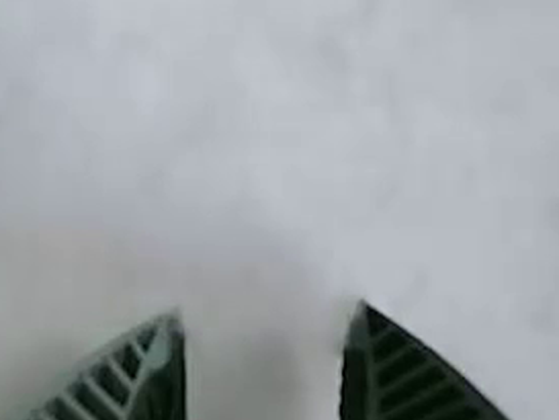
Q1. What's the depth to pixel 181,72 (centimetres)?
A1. approximately 14.4 cm

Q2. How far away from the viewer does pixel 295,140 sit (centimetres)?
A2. approximately 14.2 cm

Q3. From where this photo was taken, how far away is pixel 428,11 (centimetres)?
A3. approximately 14.3 cm

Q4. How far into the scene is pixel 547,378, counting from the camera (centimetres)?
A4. approximately 13.6 cm

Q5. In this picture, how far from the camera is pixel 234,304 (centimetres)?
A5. approximately 13.9 cm

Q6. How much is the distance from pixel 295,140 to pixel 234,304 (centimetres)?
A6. approximately 2.7 cm

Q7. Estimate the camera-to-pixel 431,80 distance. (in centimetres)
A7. approximately 14.2 cm

